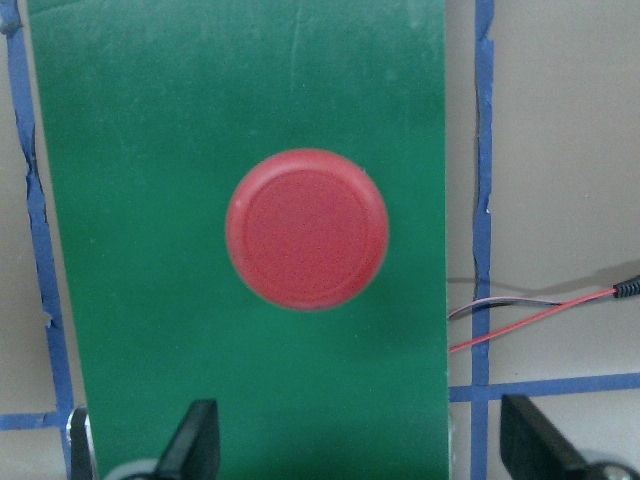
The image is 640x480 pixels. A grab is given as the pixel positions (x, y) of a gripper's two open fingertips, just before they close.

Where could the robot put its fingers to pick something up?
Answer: [[201, 239], [413, 219]]

